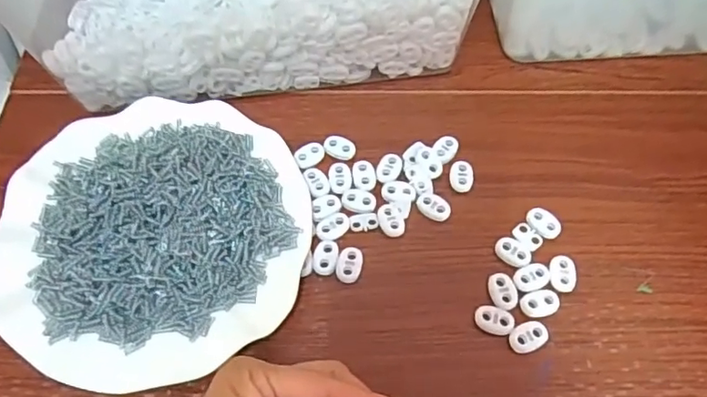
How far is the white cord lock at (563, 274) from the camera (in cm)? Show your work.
Opposite edges: (563, 255), (563, 293)
Real size ≈ 2.3 cm
Size in the image = 293 - 255 = 38 px
Focal length ≈ 550 px
Depth = focal length * real size / size in the image = 550 * 2.3 / 38 = 33.3 cm
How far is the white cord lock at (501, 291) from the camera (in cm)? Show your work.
Opposite edges: (503, 273), (503, 309)
Real size ≈ 2.2 cm
Size in the image = 309 - 273 = 36 px
Depth = focal length * real size / size in the image = 550 * 2.2 / 36 = 33.6 cm
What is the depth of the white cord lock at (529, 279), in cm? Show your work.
Opposite edges: (515, 284), (548, 270)
Real size ≈ 2.2 cm
Size in the image = sqrt((548 - 515)^2 + (284 - 270)^2) = 36 px
Depth = focal length * real size / size in the image = 550 * 2.2 / 36 = 33.6 cm
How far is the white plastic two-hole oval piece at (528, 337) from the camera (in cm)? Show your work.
Opposite edges: (508, 337), (549, 337)
Real size ≈ 2.4 cm
Size in the image = 549 - 508 = 41 px
Depth = focal length * real size / size in the image = 550 * 2.4 / 41 = 32.2 cm
